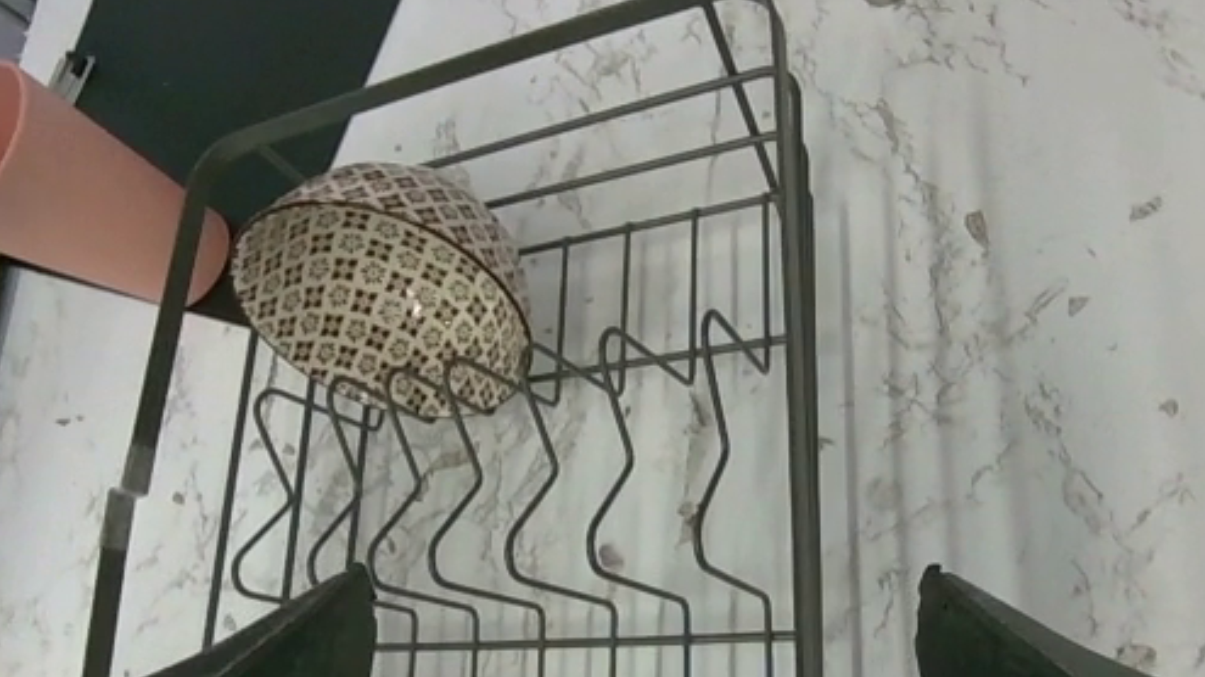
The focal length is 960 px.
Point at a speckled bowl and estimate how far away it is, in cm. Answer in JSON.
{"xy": [376, 273], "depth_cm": 33.9}
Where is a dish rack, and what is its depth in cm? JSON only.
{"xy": [592, 554], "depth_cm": 38.6}
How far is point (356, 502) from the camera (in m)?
0.449
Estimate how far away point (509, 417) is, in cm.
42.4
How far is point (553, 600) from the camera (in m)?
0.390
